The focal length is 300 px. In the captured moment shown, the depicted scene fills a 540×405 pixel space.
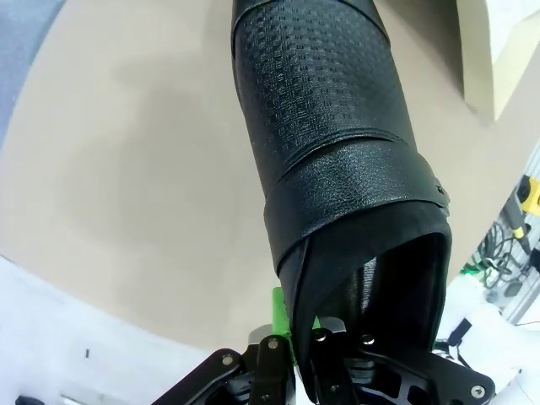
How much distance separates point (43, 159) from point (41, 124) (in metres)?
0.033

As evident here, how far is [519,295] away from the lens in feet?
2.278

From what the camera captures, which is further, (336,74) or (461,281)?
(461,281)

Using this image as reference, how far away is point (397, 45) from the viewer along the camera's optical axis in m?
0.254

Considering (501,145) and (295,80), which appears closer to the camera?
(295,80)

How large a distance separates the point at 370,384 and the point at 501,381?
0.592m

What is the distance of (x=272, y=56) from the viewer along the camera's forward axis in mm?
103

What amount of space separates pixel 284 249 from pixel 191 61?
205mm

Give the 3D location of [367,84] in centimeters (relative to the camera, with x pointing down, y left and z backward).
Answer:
(-4.9, -3.3, -10.1)

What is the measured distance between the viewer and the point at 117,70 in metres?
0.212

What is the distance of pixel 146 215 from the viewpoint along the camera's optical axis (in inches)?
10.82

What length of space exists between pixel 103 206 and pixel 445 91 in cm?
37.9

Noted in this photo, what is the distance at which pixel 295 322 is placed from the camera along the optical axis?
3.80 inches

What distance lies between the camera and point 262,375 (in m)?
0.085

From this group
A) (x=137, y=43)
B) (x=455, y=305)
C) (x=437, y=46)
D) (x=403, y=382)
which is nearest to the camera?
(x=403, y=382)

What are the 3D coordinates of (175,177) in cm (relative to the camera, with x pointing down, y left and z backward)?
(-3.8, 9.2, -26.6)

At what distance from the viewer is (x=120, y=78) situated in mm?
216

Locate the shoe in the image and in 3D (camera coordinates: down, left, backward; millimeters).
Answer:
(329, 126), at (-30, -17, -95)
